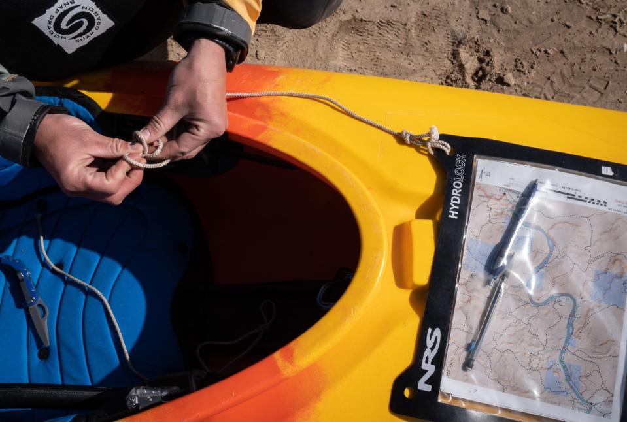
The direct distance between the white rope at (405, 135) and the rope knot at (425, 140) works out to 0.018 m.
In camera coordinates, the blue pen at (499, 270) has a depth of 0.535 m.
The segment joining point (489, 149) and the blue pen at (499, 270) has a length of 0.106 m.
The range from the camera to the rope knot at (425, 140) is 0.581 m.
